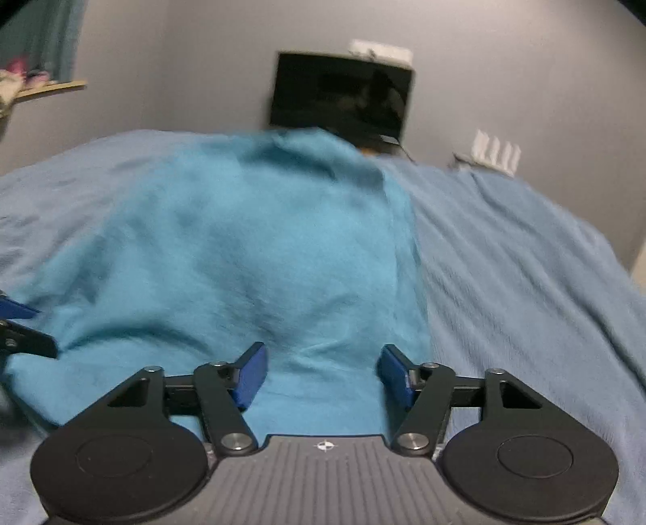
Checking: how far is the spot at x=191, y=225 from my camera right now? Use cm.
Roughly 21.0 centimeters from the viewpoint.

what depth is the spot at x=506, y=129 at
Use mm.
1362 millimeters, roughly.

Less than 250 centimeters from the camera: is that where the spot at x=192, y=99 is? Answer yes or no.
yes

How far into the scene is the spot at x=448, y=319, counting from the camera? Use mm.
Somewhere near 265 millimeters.

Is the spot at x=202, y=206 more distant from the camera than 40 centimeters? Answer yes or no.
no

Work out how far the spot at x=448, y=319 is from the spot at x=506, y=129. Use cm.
~172.1 centimeters

